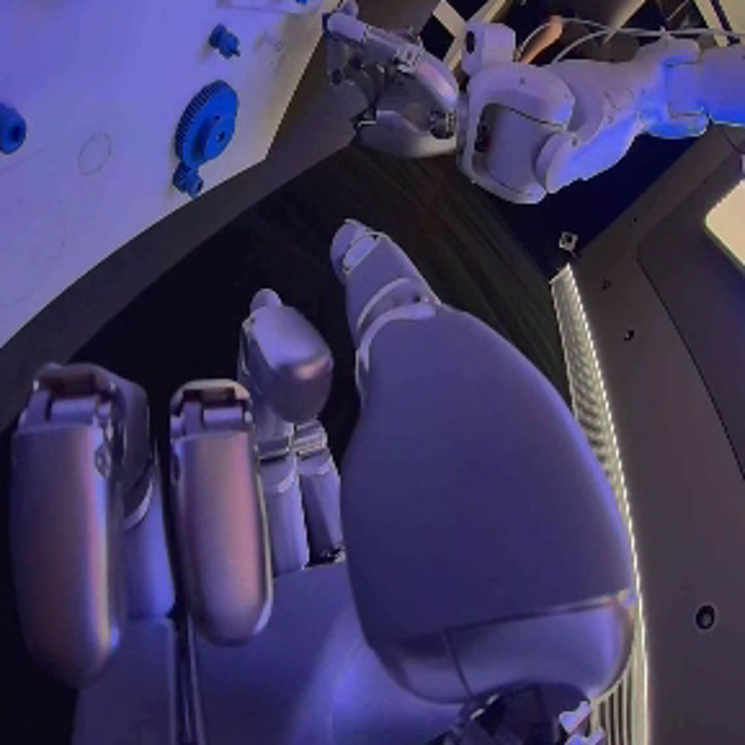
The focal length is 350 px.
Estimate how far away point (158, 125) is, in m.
0.189
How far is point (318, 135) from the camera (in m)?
0.553
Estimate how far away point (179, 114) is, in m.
0.202
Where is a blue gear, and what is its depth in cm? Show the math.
Pixel: (207, 125)
Opposite edges: (178, 183), (227, 86)
Apparent size = sqrt((227 - 178)^2 + (183 - 86)^2) = 109 px
Actual size: about 7.3 cm
Distance from the camera = focal length * actual size / apparent size = 350 * 7.3 / 109 = 23.4 cm
